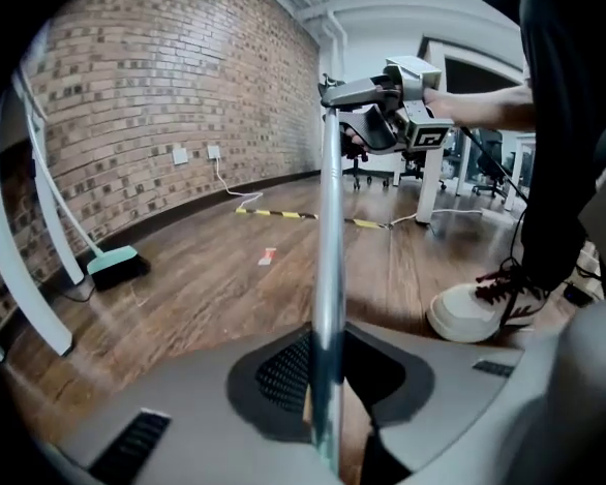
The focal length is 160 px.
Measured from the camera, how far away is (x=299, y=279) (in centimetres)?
33.3

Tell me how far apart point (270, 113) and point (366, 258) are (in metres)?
1.679

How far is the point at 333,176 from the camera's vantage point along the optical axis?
0.126m

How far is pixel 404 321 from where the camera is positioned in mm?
210

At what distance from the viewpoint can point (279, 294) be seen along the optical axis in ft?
0.984

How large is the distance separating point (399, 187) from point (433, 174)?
1.013 m

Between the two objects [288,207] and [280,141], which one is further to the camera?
[280,141]

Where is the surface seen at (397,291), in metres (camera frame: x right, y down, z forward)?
(0.187, 0.097, 0.269)

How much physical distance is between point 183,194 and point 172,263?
65.3 centimetres

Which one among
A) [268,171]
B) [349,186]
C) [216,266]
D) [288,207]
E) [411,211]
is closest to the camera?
[216,266]

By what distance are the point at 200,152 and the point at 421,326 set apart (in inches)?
52.60

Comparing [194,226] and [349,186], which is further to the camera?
[349,186]

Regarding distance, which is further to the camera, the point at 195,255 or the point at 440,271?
the point at 195,255

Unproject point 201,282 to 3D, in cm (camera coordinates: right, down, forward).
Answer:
(-25.0, 9.6, 34.1)

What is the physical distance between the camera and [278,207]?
2.797 feet

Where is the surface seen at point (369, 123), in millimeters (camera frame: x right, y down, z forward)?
(92, -174, 183)

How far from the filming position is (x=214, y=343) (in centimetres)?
20.9

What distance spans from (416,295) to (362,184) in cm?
135.2

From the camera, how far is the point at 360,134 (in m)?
0.191

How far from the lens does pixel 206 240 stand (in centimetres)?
55.5

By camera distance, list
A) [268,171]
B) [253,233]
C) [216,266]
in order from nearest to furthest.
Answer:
1. [216,266]
2. [253,233]
3. [268,171]

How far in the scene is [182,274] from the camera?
374mm

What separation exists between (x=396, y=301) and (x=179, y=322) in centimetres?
41.8
